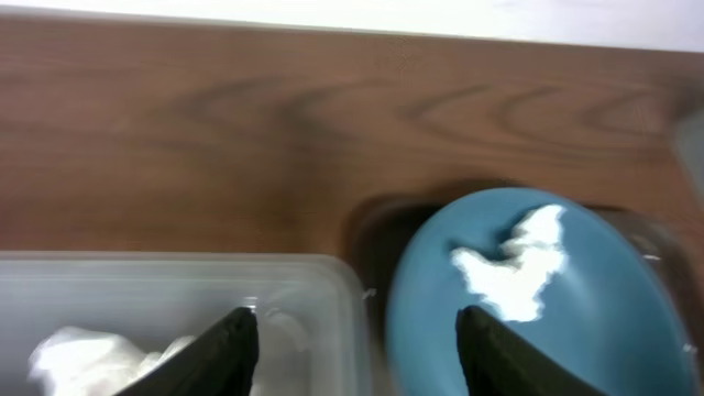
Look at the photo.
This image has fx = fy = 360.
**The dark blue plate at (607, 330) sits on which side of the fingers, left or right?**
Right.

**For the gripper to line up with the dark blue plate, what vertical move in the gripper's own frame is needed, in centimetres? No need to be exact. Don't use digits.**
Down thirteen centimetres.

